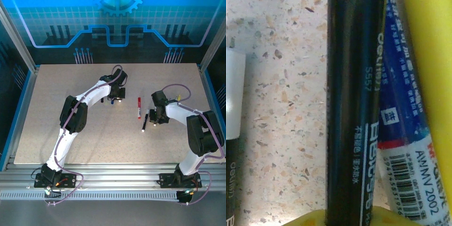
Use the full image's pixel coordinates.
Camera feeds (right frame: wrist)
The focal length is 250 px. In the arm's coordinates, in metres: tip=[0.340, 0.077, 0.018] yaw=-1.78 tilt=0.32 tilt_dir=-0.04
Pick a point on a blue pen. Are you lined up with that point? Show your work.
Blue pen: pixel (401, 122)
Going straight down, the gripper lands at: (349, 223)
Gap right in the image ≈ 0.016 m
Gap up in the image ≈ 0.039 m
Image right, in the arm's axes = (cos(yaw), sin(yaw)) = (cos(-1.78), sin(-1.78)) = (-0.208, -0.978)
Image up, in the arm's axes = (-sin(yaw), cos(yaw)) = (0.978, -0.208)
Move = gap right * image right + gap up * image up = 0.016 * (-0.208, -0.978) + 0.039 * (0.978, -0.208) = (0.035, -0.024) m
Target = tip + move = (0.340, 0.077) + (0.035, -0.024) = (0.375, 0.053) m
Length of the move = sqrt(0.035^2 + (-0.024)^2) = 0.042 m
Lined up (within 0.02 m)? 0.042 >= 0.02, so no
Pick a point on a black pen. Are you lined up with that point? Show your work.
Black pen: pixel (354, 116)
Going straight down, the gripper lands at: (349, 223)
Gap right in the image ≈ 0.003 m
Gap up in the image ≈ 0.043 m
Image right, in the arm's axes = (cos(yaw), sin(yaw)) = (cos(-1.78), sin(-1.78)) = (-0.208, -0.978)
Image up, in the arm's axes = (-sin(yaw), cos(yaw)) = (0.978, -0.208)
Move = gap right * image right + gap up * image up = 0.003 * (-0.208, -0.978) + 0.043 * (0.978, -0.208) = (0.041, -0.012) m
Target = tip + move = (0.340, 0.077) + (0.041, -0.012) = (0.381, 0.065) m
Length of the move = sqrt(0.041^2 + (-0.012)^2) = 0.043 m
Lined up (within 0.02 m)? 0.043 >= 0.02, so no
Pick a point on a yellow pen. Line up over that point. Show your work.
Yellow pen: pixel (437, 72)
Going straight down, the gripper lands at: (349, 223)
Gap right in the image ≈ 0.027 m
Gap up in the image ≈ 0.054 m
Image right, in the arm's axes = (cos(yaw), sin(yaw)) = (cos(-1.78), sin(-1.78)) = (-0.208, -0.978)
Image up, in the arm's axes = (-sin(yaw), cos(yaw)) = (0.978, -0.208)
Move = gap right * image right + gap up * image up = 0.027 * (-0.208, -0.978) + 0.054 * (0.978, -0.208) = (0.047, -0.038) m
Target = tip + move = (0.340, 0.077) + (0.047, -0.038) = (0.387, 0.039) m
Length of the move = sqrt(0.047^2 + (-0.038)^2) = 0.060 m
Lined up before the move (within 0.02 m)? 0.060 >= 0.02, so no
